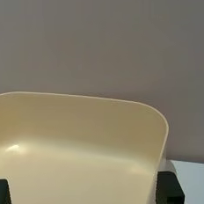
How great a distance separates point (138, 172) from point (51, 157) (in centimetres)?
11.5

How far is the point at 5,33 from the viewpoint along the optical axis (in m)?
0.390

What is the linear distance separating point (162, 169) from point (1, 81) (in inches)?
9.19

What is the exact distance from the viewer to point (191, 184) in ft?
1.273

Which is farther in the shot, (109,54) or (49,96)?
(49,96)

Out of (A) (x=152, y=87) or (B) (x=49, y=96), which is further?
(B) (x=49, y=96)

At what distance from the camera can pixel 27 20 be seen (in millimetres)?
371

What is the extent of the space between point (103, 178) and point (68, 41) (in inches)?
6.33

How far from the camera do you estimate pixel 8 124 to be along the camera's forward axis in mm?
455

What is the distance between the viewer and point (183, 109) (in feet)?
1.266

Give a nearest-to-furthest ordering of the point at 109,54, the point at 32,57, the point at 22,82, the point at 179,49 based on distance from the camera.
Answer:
the point at 179,49, the point at 109,54, the point at 32,57, the point at 22,82

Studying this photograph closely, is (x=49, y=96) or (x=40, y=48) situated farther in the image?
(x=49, y=96)

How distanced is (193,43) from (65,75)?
147 mm

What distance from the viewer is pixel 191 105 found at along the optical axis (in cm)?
38.0

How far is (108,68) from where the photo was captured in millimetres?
380

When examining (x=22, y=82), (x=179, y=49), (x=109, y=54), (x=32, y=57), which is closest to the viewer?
(x=179, y=49)

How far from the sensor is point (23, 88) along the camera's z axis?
435 millimetres

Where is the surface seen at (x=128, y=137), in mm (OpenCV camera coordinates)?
(30, 41, 405)

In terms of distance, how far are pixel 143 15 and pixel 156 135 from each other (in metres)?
0.127

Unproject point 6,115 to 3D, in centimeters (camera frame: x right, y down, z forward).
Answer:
(-12.6, 1.8, 44.9)

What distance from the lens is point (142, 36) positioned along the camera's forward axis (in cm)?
34.6

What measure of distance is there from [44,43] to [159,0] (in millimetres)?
134

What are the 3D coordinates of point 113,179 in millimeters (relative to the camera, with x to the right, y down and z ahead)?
(12, 88, 397)
